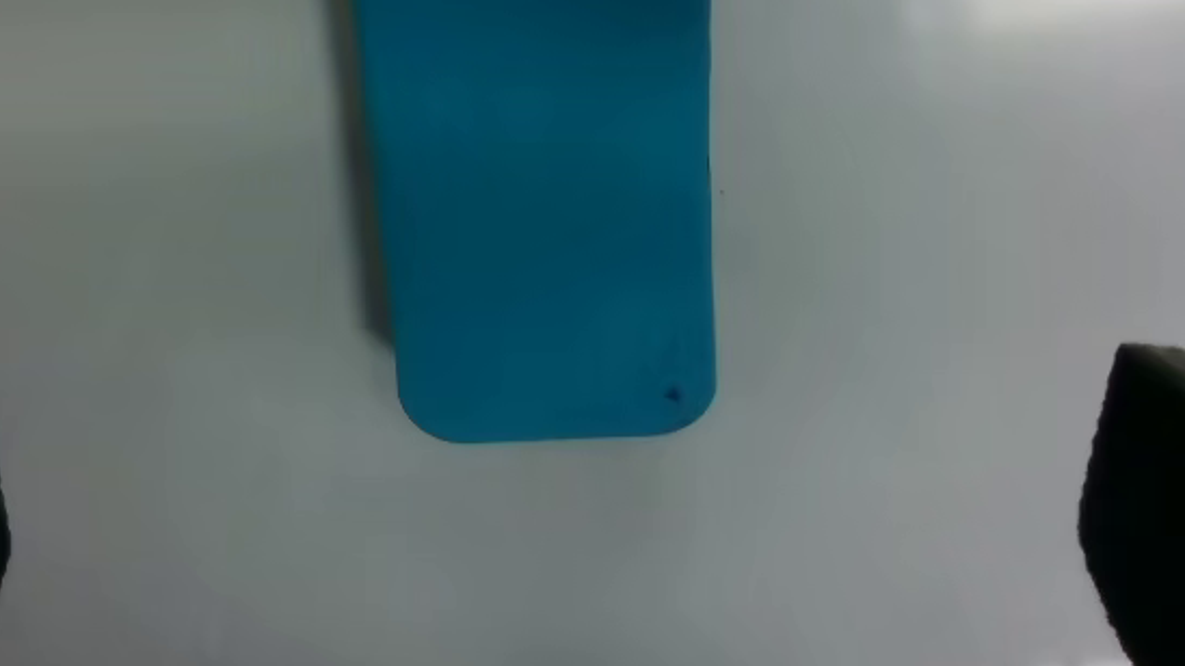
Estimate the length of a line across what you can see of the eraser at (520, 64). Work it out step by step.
Real size ≈ 5.9 cm
Edge pixels: (339, 65), (711, 64)
Size in pixels = √((711 - 339)² + (65 - 64)²) = 372 px
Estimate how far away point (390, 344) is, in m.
0.225
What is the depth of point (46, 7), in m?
0.203
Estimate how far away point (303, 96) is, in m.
0.209
